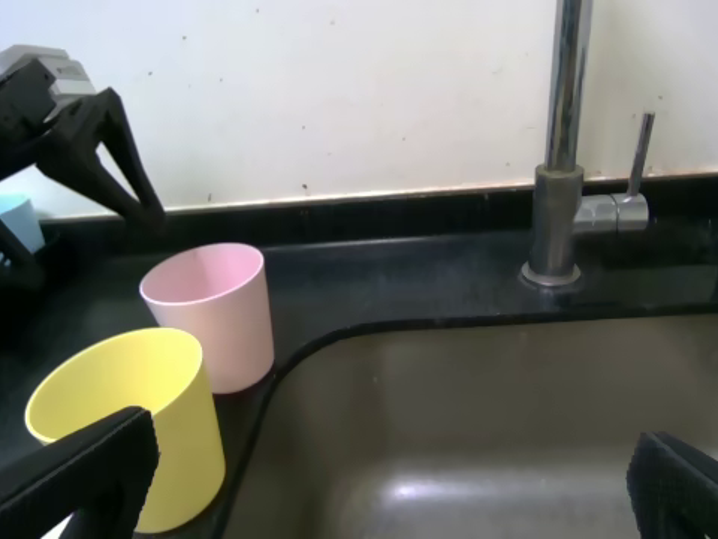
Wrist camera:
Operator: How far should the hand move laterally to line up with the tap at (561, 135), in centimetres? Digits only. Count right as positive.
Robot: 12.0
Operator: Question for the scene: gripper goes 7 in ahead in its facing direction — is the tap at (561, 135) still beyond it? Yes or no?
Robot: Yes
